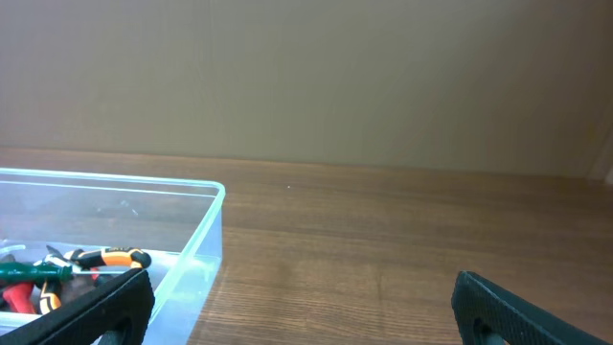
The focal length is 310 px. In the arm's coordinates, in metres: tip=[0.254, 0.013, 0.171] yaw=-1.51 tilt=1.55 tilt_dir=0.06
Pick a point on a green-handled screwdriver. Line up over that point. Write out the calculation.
Green-handled screwdriver: pixel (17, 272)
Where the gripper would land: below the image
Gap right in the image ~ -0.270 m
Gap up in the image ~ 0.152 m
Image right, in the arm's axes = (cos(yaw), sin(yaw)) = (cos(-1.51), sin(-1.51)) = (0.061, -0.998)
Image up, in the arm's axes = (-sin(yaw), cos(yaw)) = (0.998, 0.061)
Move = gap right * image right + gap up * image up = -0.270 * (0.061, -0.998) + 0.152 * (0.998, 0.061) = (0.135, 0.279) m
Goal = tip + move = (0.254, 0.013) + (0.135, 0.279) = (0.389, 0.292) m
Length of the move = sqrt(0.135**2 + 0.279**2) = 0.310 m
Lined up to begin with (within 0.02 m)? 0.310 >= 0.02, so no
